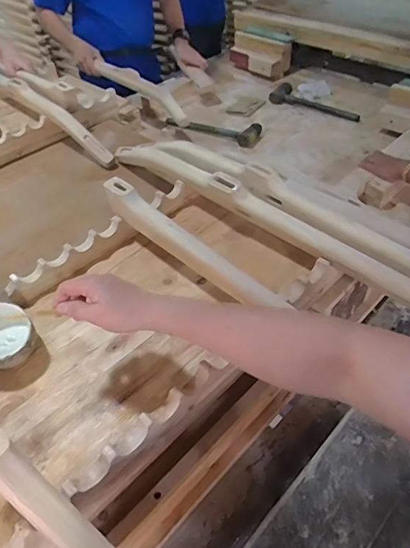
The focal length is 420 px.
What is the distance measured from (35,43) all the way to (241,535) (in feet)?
8.700

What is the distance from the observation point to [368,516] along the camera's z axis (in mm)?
1239

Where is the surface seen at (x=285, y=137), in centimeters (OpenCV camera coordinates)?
(24.5, -41.9, 128.4)

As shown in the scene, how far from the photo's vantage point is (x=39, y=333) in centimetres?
62.6

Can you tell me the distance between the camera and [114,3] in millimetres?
1426

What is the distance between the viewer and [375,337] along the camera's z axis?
0.376m

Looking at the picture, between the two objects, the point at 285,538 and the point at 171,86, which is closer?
the point at 285,538

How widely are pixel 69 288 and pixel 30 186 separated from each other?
0.576 meters

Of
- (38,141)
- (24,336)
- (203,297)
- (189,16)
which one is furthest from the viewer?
(189,16)

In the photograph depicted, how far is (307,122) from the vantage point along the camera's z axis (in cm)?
134.6

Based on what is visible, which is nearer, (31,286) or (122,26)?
(31,286)

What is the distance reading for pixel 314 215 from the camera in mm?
662

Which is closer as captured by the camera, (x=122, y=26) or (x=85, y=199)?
(x=85, y=199)

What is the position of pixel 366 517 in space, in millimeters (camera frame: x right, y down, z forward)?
(473, 715, 1238)

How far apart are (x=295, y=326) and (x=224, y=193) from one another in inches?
14.62

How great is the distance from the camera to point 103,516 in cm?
60.6

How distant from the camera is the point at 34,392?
56.2cm

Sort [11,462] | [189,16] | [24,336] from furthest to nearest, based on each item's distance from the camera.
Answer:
[189,16] > [24,336] > [11,462]

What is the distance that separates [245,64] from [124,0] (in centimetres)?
47.1

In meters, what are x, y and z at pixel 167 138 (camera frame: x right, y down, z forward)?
(-0.120, -0.438, 1.354)

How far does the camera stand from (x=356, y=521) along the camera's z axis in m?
1.241

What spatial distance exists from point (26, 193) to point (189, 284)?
0.493 m

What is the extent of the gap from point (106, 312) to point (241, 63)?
4.670 ft
